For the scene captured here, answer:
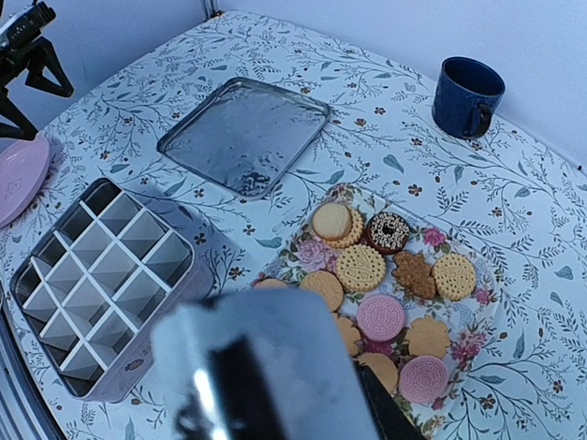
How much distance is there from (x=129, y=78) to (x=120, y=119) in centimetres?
13.7

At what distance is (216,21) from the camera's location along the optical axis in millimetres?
632

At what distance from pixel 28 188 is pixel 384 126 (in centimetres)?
55.8

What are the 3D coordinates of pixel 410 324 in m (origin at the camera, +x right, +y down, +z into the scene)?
(0.107, 0.096, 0.270)

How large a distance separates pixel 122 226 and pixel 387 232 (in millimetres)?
285

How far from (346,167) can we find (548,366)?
0.324m

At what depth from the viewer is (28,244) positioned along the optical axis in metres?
0.346

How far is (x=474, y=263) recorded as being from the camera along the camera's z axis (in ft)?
0.947

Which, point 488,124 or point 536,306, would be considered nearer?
point 536,306

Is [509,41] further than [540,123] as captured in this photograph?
No

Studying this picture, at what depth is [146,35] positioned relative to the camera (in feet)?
2.022

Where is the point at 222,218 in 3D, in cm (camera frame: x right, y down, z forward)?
(-7.9, -0.1, 34.7)

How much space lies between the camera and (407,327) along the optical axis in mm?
268

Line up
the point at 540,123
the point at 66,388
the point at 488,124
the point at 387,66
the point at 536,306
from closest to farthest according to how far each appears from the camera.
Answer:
the point at 66,388 → the point at 536,306 → the point at 488,124 → the point at 540,123 → the point at 387,66

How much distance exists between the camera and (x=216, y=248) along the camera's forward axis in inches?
12.94

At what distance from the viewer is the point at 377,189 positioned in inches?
13.96

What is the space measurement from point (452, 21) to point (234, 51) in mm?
389

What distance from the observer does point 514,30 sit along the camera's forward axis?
0.319 metres

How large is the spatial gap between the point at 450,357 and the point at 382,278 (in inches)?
3.97

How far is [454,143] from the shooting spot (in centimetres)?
38.5

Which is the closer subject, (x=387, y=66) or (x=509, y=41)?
(x=509, y=41)

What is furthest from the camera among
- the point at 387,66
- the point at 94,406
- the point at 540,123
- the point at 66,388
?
the point at 387,66

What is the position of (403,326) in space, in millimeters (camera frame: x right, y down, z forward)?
(101, 97, 269)
